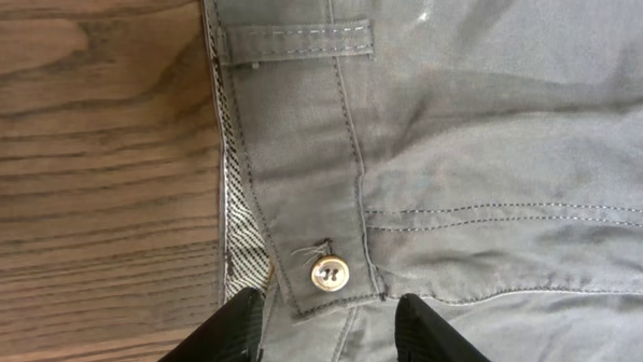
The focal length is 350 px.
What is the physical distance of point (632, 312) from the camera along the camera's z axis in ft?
0.611

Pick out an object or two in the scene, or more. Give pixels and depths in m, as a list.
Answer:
- metal button (329,273): 0.150 m

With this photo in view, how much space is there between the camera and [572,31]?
5.10 inches

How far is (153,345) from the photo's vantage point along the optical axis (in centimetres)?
15.4

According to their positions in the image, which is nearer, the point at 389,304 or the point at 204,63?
the point at 204,63

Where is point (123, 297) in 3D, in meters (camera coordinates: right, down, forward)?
(-0.081, 0.048, 0.144)

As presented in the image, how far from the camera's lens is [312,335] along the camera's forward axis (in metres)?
0.163

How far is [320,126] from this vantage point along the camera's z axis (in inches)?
5.11

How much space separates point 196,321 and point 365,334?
0.255 ft

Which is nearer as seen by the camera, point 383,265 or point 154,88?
point 154,88

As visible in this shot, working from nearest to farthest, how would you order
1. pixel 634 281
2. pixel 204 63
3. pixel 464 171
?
1. pixel 204 63
2. pixel 464 171
3. pixel 634 281

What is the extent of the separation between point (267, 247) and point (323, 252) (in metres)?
0.023

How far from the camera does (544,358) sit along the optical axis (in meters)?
0.191

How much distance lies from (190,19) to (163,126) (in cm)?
3.7

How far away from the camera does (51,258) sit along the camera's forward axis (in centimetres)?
13.5

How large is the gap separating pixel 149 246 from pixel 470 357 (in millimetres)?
122

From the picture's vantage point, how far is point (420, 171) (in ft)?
0.463

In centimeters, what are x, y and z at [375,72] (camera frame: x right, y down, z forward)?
(2.0, -3.9, 12.6)
